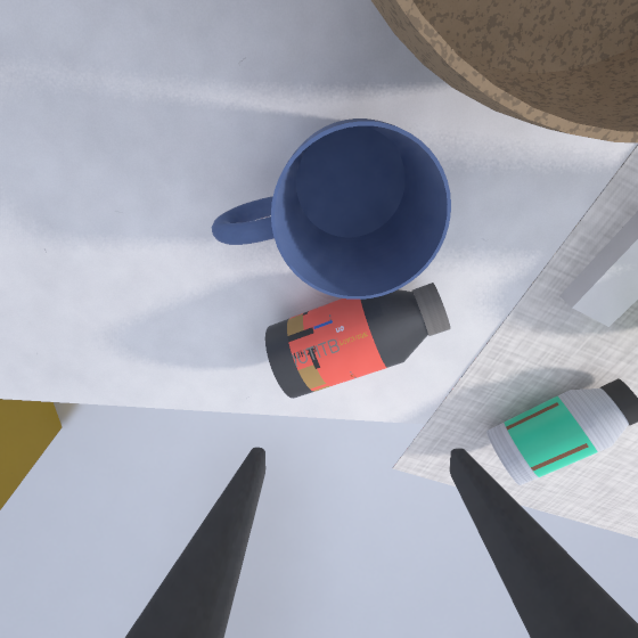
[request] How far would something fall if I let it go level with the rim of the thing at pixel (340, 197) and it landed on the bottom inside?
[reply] 6.6 centimeters
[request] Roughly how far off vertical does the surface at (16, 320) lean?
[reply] 90°
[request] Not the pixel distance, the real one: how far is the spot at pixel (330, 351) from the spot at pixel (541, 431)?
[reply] 17.2 centimeters
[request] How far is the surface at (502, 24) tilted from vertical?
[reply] 90°
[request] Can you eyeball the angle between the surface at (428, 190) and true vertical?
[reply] 4°
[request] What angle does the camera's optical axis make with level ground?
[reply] 59°
